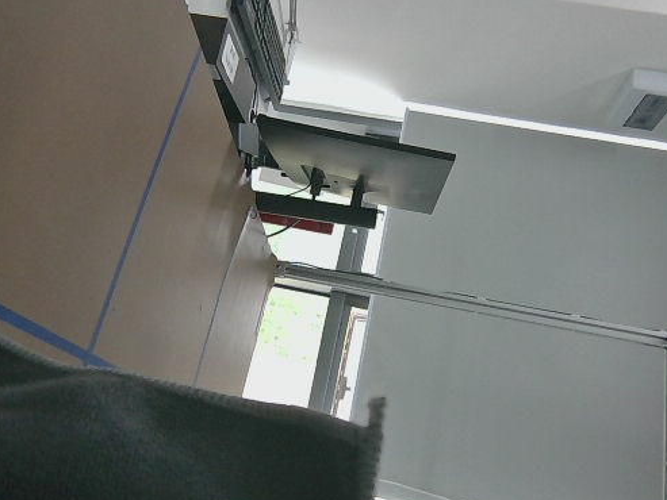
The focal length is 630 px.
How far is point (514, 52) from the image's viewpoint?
249.3 centimetres

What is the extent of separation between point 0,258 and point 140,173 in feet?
0.759

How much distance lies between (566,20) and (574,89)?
410mm

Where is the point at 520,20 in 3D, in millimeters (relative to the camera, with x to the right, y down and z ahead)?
(691, -850, 2335)

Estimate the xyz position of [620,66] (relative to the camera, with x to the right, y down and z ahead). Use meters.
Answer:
(1.110, -0.710, 2.451)

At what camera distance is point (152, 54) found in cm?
64.8

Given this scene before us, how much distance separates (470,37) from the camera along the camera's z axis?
2462 millimetres

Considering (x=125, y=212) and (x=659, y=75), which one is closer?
(x=125, y=212)

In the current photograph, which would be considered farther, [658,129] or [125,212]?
[658,129]

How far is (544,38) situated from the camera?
2391 mm

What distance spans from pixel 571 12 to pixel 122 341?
2.116m

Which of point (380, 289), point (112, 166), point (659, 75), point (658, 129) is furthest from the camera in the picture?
point (658, 129)

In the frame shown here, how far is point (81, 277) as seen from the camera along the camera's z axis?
591 millimetres

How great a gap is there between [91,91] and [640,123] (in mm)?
2640

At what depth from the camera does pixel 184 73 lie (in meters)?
0.743

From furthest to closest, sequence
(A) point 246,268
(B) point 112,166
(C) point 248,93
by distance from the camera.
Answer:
1. (A) point 246,268
2. (C) point 248,93
3. (B) point 112,166

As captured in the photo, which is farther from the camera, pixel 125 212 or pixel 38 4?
pixel 125 212

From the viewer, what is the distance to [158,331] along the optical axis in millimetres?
820

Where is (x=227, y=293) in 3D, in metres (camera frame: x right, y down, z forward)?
(-0.189, 0.078, 1.121)

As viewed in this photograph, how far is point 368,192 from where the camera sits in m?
1.274

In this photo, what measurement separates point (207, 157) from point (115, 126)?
28.2 cm

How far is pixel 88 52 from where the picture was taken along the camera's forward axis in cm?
52.8

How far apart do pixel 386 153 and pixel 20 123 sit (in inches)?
25.05
